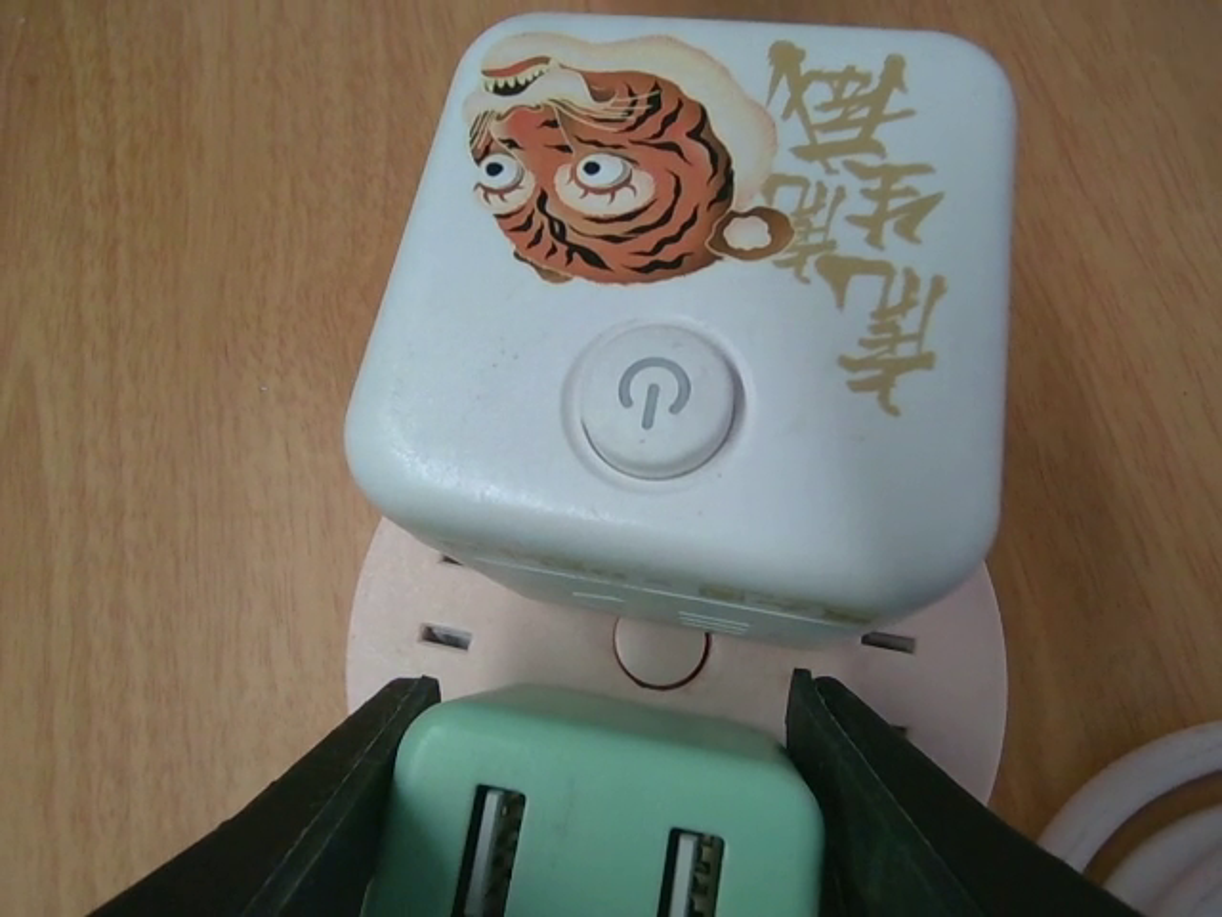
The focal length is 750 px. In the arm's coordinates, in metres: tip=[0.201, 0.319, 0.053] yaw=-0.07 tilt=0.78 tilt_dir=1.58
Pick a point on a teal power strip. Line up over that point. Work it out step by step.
Teal power strip: at (545, 801)
Where the gripper would land: (610, 719)
Gap right in the picture ≈ -0.003 m
Gap up in the picture ≈ -0.006 m
Picture right, in the arm's axes = (cos(yaw), sin(yaw)) = (cos(-0.07), sin(-0.07)) = (0.998, -0.070)
Picture up, in the arm's axes = (-sin(yaw), cos(yaw)) = (0.070, 0.998)
Move = gap right × picture right + gap up × picture up = -0.003 × (0.998, -0.070) + (-0.006) × (0.070, 0.998) = (-0.003, -0.006) m
Target = tip + move = (0.201, 0.319) + (-0.003, -0.006) = (0.198, 0.313) m
Distance to move = √((-0.003)² + (-0.006)²) = 0.007 m
Lined up before moving (within 0.02 m)? 0.007 < 0.02, so yes
